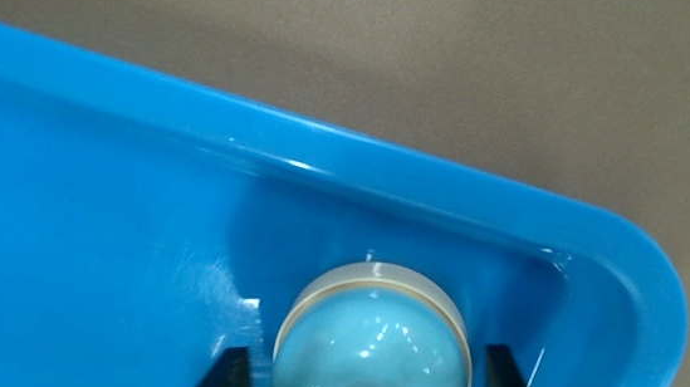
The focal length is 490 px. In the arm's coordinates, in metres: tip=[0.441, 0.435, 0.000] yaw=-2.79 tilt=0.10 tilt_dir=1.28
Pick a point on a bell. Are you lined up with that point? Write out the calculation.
Bell: at (372, 363)
Spot straight below the gripper: (366, 361)
Offset right in the picture ≈ 0.006 m
Offset up in the picture ≈ 0.018 m
Picture right, in the arm's axes = (cos(yaw), sin(yaw)) = (cos(-2.79), sin(-2.79)) = (-0.939, -0.344)
Picture up, in the arm's axes = (-sin(yaw), cos(yaw)) = (0.344, -0.939)
Move = offset right * picture right + offset up * picture up = 0.006 * (-0.939, -0.344) + 0.018 * (0.344, -0.939) = (0.001, -0.019) m
Goal = tip + move = (0.441, 0.435) + (0.001, -0.019) = (0.442, 0.416) m
Distance to move = sqrt(0.001^2 + (-0.019)^2) = 0.019 m
Lined up (within 0.02 m)? 0.019 < 0.02, so yes
